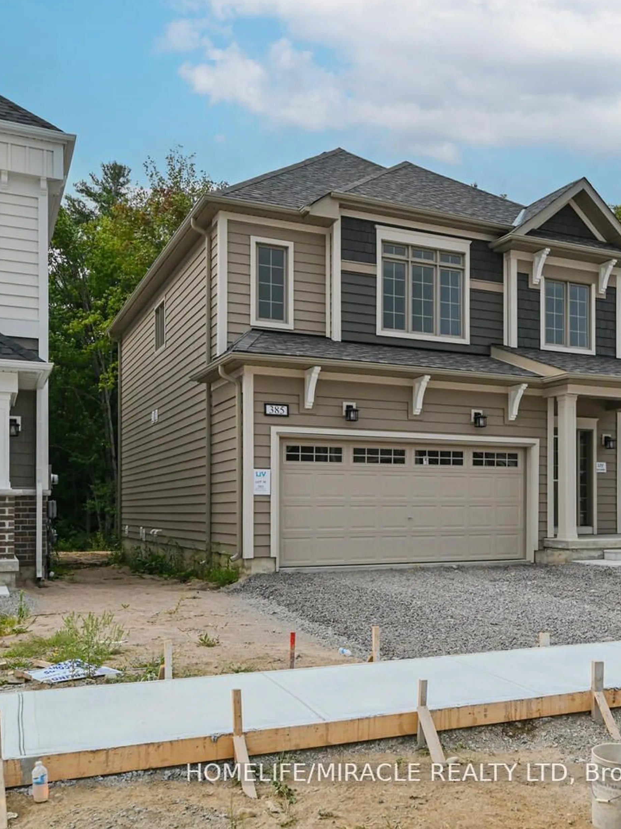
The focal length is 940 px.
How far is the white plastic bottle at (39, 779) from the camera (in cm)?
481.6
